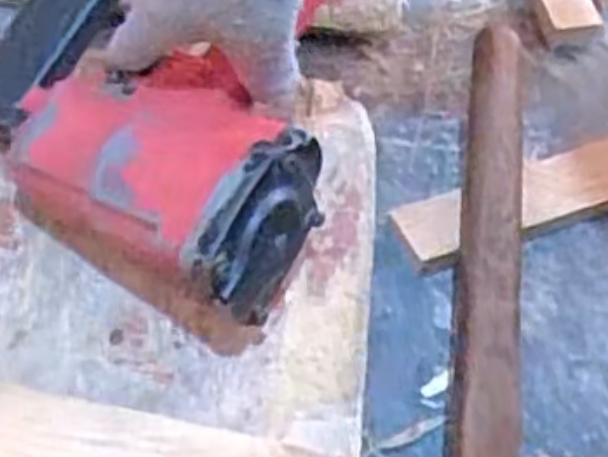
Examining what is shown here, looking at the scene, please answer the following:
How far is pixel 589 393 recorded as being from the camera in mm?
578

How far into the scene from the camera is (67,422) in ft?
1.65

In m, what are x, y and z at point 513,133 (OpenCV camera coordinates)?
(0.119, -0.054, 0.615)

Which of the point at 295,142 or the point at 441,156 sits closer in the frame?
the point at 295,142

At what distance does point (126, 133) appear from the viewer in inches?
20.57

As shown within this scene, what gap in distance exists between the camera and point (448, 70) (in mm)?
690

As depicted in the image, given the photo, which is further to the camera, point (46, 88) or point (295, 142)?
point (46, 88)

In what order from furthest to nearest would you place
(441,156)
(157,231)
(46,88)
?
(441,156) > (46,88) > (157,231)

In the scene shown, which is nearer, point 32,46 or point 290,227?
point 290,227

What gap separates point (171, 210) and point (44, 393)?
0.357 feet

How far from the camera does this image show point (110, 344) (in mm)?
544

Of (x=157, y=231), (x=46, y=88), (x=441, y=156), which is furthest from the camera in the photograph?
(x=441, y=156)

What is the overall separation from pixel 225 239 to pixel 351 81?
225mm

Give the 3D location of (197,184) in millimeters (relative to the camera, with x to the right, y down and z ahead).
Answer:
(-50, -21, 499)

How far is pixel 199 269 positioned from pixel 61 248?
0.396 feet

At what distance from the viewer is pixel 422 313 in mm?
597

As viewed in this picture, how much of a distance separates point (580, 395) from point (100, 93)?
11.70 inches

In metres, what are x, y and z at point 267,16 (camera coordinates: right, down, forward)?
(-0.017, -0.097, 0.487)

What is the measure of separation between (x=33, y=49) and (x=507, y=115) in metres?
0.27

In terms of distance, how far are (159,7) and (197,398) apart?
192 millimetres

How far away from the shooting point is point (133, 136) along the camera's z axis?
1.708 ft

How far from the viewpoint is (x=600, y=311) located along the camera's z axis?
0.60m

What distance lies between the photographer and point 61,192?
0.53 m
